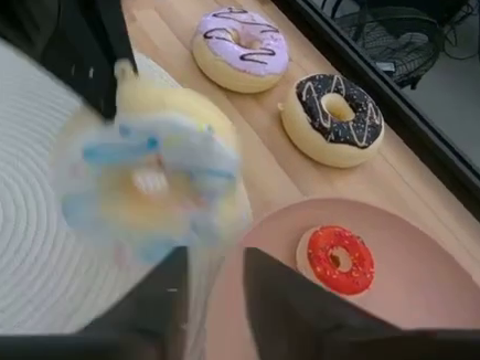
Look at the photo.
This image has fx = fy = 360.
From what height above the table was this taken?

About 206 mm.

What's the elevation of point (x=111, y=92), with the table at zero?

About 111 mm.

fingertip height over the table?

About 106 mm.

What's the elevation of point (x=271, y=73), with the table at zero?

About 24 mm.

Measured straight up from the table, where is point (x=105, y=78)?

About 114 mm.

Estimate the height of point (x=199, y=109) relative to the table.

About 114 mm.

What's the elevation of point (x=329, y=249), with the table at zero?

About 19 mm.

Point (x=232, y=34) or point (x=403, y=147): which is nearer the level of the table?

Point (x=403, y=147).

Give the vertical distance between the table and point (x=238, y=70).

About 23 mm.

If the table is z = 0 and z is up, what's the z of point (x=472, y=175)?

About 18 mm.

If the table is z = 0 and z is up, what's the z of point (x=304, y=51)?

About 0 mm.

